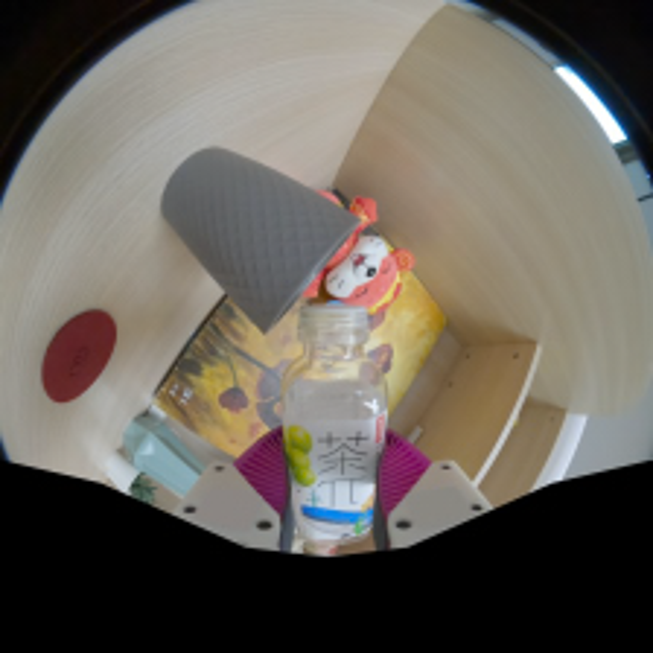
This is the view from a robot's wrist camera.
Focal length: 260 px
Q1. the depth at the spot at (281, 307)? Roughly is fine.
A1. 4 in

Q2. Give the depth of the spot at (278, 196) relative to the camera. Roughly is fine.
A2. 4 in

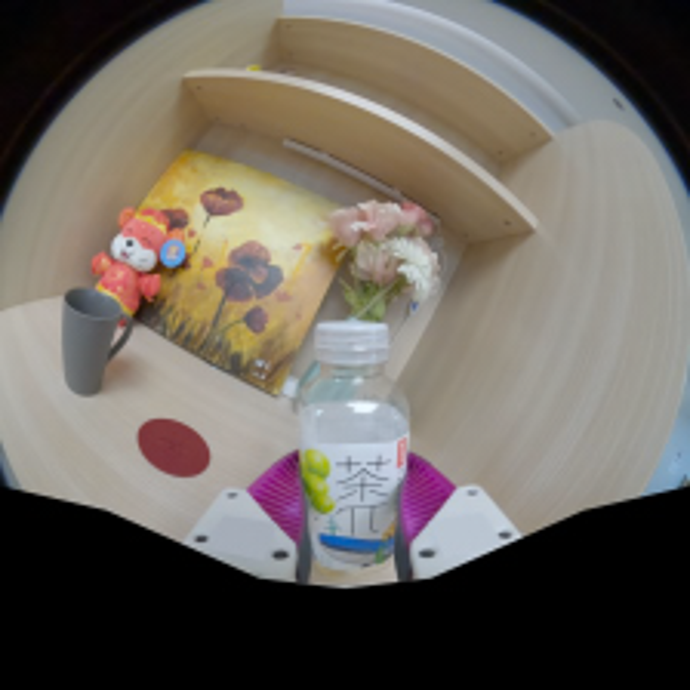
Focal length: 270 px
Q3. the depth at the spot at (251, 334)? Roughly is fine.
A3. 19 in

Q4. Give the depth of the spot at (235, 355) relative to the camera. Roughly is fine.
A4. 19 in

